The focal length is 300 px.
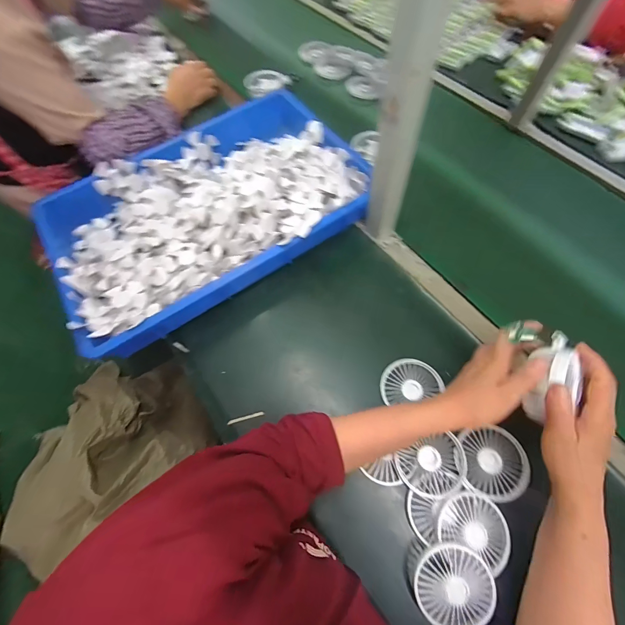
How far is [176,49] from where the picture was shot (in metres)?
0.90

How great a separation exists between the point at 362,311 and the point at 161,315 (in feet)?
1.13

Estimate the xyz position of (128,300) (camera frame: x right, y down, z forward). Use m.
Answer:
(-0.290, -0.018, 0.480)

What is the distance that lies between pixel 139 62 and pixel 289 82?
1.385ft

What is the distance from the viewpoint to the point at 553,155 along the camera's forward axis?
0.64 metres

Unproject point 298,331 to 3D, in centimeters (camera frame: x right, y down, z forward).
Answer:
(-2.8, 3.8, 59.9)

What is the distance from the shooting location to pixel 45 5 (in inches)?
27.39

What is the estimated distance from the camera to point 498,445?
0.42 meters

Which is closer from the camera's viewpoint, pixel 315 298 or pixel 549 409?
pixel 549 409

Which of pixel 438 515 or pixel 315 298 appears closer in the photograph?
pixel 438 515

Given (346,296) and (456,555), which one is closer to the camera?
(456,555)

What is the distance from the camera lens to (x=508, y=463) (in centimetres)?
40.7

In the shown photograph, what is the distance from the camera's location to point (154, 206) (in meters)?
0.59

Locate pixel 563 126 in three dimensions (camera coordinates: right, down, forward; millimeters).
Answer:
(562, -416, 682)

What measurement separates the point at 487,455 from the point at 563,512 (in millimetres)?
104

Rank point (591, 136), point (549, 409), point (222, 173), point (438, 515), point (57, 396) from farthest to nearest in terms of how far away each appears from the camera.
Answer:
point (57, 396) → point (591, 136) → point (222, 173) → point (438, 515) → point (549, 409)

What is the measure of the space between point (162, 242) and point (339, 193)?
0.32 m

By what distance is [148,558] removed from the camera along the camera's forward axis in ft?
0.50

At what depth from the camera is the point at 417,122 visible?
0.39 metres

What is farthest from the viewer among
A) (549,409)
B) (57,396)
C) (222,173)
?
(57,396)

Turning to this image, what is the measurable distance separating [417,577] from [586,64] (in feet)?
3.55

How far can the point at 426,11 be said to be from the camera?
0.29m

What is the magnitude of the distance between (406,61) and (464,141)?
41.1 centimetres
